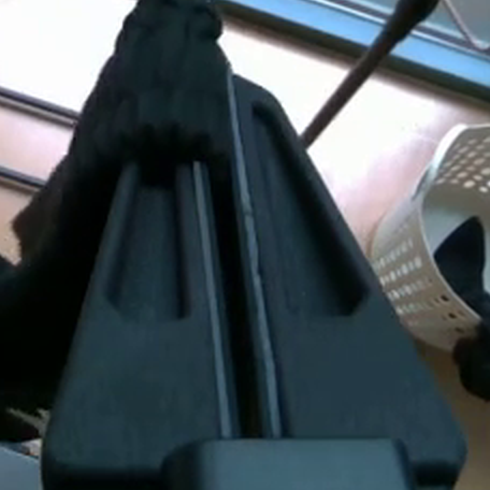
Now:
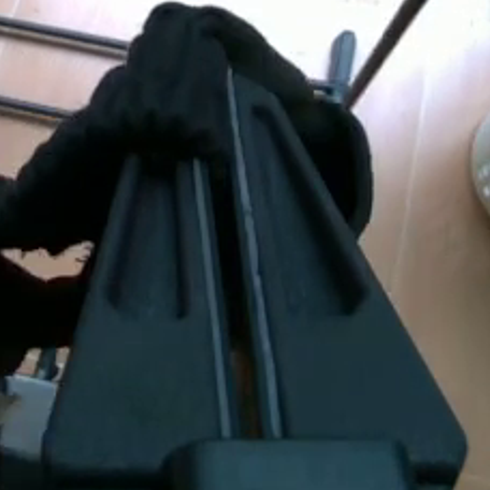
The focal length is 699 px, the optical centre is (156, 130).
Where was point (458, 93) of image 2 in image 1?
[364, 189]
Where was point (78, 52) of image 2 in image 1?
[20, 113]
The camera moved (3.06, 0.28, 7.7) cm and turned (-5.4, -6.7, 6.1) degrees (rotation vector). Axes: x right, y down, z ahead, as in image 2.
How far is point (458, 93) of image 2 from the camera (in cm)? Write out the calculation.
Match in image 1: (364, 189)
Lens distortion: small
Corrected for the turn = (364, 189) rotated by (5.4, 6.7, -6.1) degrees = (458, 96)
Disparity in y = 96 - 93 = 3 px, too small to triangulate
Depth by eye ≈ 133.1 cm
